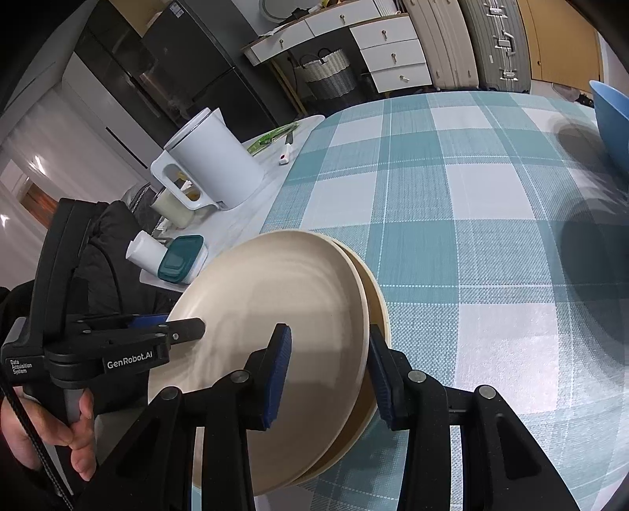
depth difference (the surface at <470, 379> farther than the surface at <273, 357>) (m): 0.02
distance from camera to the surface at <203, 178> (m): 0.44
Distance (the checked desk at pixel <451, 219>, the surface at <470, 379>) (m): 0.12
